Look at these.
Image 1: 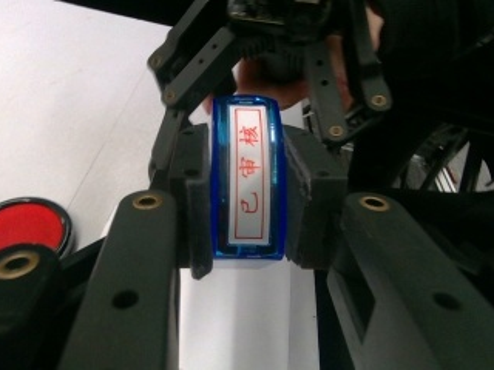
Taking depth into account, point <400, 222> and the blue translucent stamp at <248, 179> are 35 mm apart.
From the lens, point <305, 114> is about 414 mm away.
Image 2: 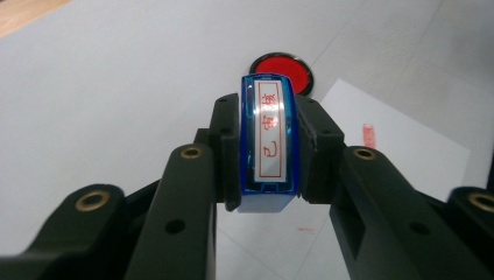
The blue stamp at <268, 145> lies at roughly 92 mm from the camera.
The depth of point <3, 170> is 210 mm.
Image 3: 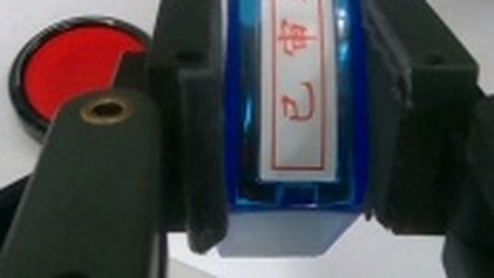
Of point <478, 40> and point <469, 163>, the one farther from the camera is point <478, 40>.
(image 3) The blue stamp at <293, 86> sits 92 mm from the camera.
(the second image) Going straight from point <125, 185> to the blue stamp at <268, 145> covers 165 mm.
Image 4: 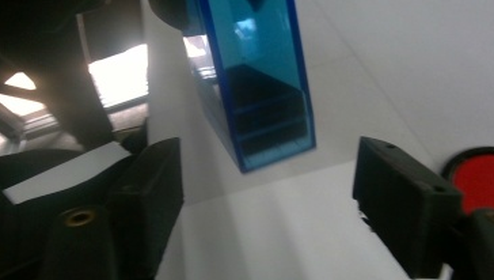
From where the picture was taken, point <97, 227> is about 63 mm away.
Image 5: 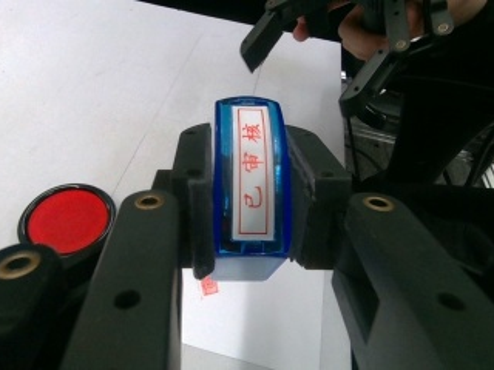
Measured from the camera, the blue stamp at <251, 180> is 93 mm away.
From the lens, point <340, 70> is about 460 mm away.
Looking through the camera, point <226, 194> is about 92 mm away.
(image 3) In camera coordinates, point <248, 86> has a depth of 93 mm.
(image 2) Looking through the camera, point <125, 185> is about 210 mm away.
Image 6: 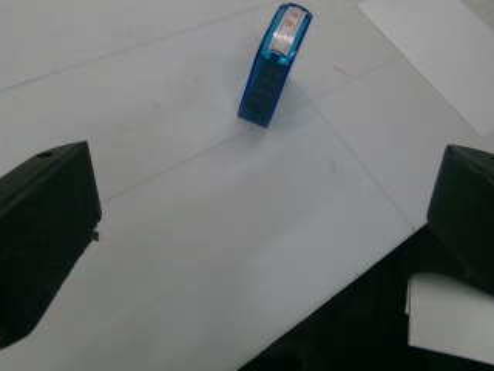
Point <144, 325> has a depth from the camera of 154 mm.
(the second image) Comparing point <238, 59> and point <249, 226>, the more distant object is point <238, 59>.
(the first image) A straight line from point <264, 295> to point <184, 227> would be 180 mm long.
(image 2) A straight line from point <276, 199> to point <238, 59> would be 221 mm long.
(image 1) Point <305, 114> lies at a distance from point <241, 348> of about 285 mm.
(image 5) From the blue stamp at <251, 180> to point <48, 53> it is 402 mm.
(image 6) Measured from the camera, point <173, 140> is 198 mm away.
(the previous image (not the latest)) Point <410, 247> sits 67 mm from the camera.
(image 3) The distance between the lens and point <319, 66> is 93 mm.
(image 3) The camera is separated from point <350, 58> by 94 mm.
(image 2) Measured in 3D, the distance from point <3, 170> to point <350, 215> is 269 mm.
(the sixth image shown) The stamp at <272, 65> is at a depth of 171 mm.
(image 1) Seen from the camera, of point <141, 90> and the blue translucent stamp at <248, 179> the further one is point <141, 90>.
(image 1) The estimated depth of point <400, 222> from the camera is 72 mm.
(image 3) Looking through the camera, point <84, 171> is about 69 mm away.
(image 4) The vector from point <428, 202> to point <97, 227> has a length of 74 mm.
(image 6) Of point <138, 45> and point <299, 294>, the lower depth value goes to point <299, 294>.
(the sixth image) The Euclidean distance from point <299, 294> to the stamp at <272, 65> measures 119 mm.
